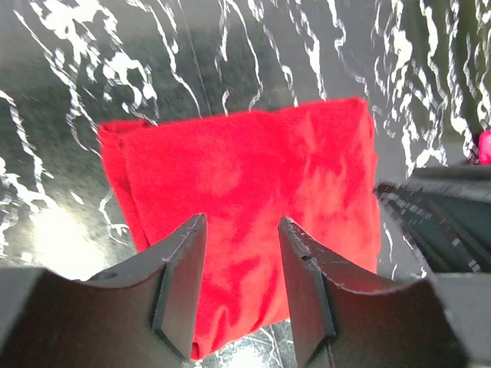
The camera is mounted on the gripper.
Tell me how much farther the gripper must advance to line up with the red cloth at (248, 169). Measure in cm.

10

